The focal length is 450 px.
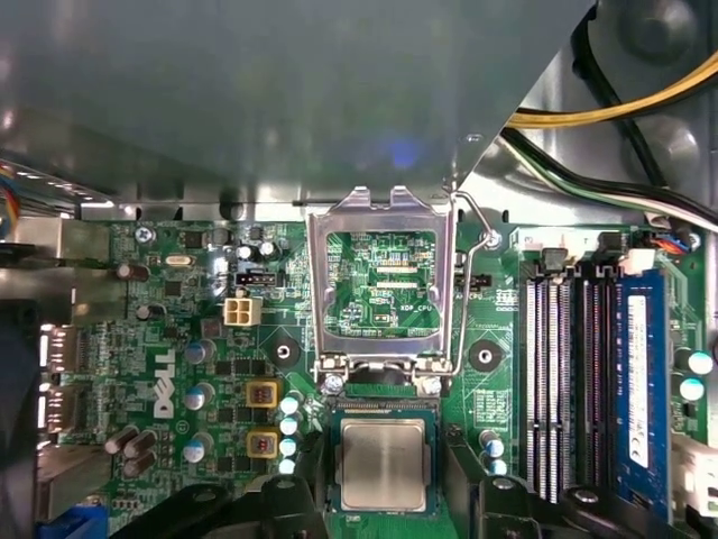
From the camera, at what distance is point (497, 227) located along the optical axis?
16.6 cm

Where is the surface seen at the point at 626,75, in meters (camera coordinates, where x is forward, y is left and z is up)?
(0.176, -0.107, 0.080)

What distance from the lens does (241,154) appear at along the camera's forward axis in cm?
11.6

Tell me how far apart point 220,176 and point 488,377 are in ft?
0.39

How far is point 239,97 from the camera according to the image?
8.2 centimetres

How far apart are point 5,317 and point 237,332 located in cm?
7.4

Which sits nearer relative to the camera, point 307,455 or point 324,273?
point 307,455

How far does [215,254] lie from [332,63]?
11.6cm

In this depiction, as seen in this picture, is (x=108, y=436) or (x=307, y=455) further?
(x=108, y=436)

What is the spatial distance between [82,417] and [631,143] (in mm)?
240

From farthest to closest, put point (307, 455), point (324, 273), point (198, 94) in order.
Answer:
point (324, 273) → point (307, 455) → point (198, 94)

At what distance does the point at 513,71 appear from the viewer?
0.07m

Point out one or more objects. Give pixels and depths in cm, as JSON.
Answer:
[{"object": "socket", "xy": [384, 408], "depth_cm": 16.1}, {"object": "cpu", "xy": [384, 463], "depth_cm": 15.6}, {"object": "green motherboard", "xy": [168, 336], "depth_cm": 17.0}, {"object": "metal load plate", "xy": [379, 221], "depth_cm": 14.4}]

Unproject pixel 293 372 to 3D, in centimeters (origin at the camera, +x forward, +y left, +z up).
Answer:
(16.8, 2.5, -3.7)

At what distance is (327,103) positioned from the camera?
0.08 meters

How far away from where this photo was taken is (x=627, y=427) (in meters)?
0.15

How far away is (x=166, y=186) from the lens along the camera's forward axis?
15.3 cm

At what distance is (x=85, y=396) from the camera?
0.558 ft
